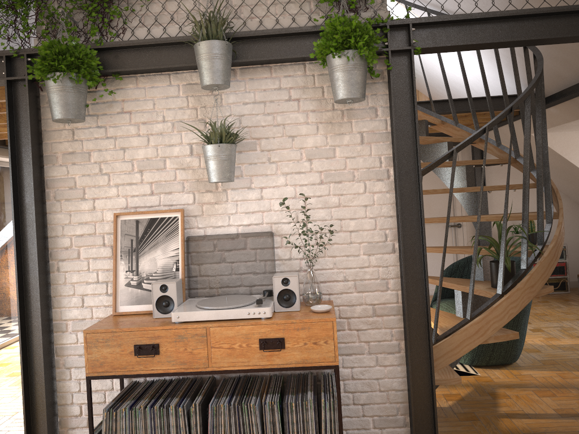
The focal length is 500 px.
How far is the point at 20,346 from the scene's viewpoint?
2892 mm

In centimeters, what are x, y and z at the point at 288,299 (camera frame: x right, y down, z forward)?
(0, 55, 265)

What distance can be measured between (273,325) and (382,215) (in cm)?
92

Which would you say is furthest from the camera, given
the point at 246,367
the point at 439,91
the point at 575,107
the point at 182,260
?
the point at 439,91

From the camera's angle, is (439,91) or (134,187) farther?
(439,91)

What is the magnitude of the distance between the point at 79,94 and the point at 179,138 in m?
0.59

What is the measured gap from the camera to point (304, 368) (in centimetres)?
245

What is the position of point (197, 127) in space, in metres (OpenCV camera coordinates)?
(-0.54, -0.40, 2.95)

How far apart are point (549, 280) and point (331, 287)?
214 inches

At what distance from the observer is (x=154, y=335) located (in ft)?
8.16

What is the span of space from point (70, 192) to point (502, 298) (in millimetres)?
2668

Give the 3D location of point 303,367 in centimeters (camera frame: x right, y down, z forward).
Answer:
(7, 84, 245)

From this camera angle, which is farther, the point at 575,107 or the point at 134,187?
the point at 575,107

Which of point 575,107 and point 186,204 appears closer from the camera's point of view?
point 186,204

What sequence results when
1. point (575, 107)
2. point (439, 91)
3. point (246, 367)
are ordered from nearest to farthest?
point (246, 367)
point (575, 107)
point (439, 91)

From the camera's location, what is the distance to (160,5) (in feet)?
9.72

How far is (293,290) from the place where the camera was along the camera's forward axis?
2639 millimetres

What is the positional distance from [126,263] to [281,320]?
3.30ft

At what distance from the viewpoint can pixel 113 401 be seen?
261cm

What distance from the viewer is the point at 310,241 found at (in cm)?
291

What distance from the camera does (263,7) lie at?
293 centimetres

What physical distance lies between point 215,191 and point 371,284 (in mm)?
1056

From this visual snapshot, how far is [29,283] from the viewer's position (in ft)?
9.68
